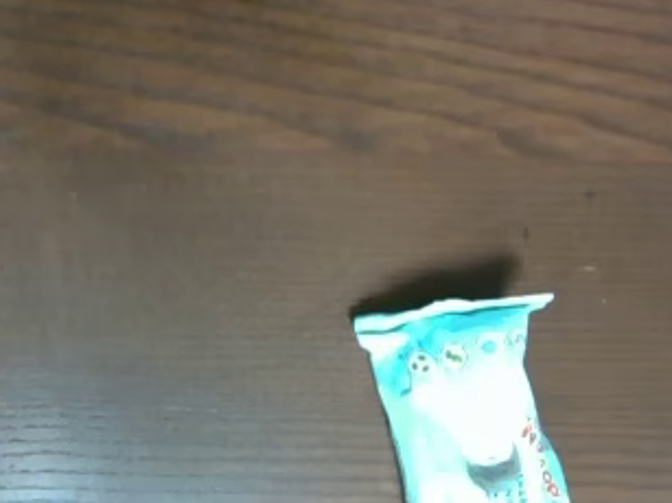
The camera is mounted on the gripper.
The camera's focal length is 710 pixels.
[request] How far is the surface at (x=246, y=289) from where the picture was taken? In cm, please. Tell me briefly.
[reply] Maybe 31.6 cm.
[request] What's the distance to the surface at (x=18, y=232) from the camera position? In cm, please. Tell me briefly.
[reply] Around 28.6 cm.
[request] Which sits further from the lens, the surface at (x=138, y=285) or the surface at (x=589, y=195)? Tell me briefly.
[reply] The surface at (x=589, y=195) is more distant.
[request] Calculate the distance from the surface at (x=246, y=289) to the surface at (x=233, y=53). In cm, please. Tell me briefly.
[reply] Close to 10.4 cm.
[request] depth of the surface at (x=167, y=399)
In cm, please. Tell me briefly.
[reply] Approximately 30.4 cm.
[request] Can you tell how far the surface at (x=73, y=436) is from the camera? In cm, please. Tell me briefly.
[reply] Depth: 29.1 cm.
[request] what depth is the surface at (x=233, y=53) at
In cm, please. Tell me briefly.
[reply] Its depth is about 31.7 cm.
